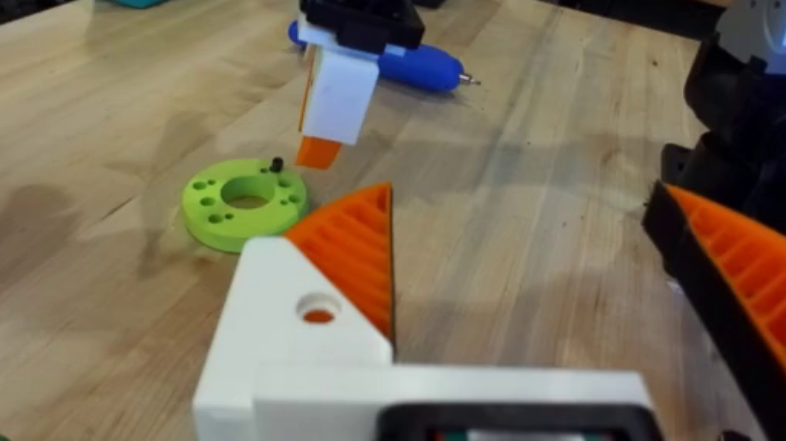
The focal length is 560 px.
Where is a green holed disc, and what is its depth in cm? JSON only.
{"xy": [236, 181], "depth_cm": 41.9}
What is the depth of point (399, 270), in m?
0.391
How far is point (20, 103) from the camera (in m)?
0.497
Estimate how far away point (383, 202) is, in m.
0.155
